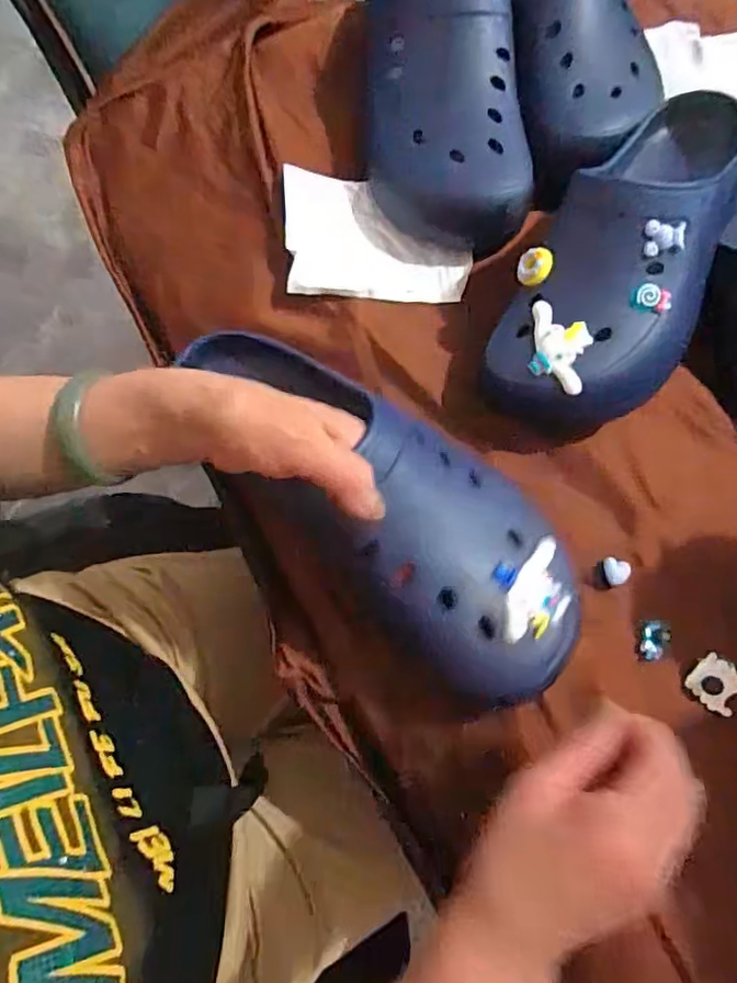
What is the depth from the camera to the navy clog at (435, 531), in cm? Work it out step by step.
Edges: (199, 339), (564, 668)
Real size parallel to the image plane ≈ 28.1 cm
Size in pixels = √((564 − 199)² + (668 − 339)²) = 491 px
Focal length ≈ 640 px
Depth = focal length × real size ÷ size in pixels = 640 × 28.1 ÷ 491 = 36.6 cm
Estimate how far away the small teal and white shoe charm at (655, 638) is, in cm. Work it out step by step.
Edges: (653, 619), (653, 661)
Real size parallel to the image plane ≈ 2.7 cm
Size in pixels = 661 − 619 = 42 px
Depth = focal length × real size ÷ size in pixels = 640 × 2.7 ÷ 42 = 41.1 cm
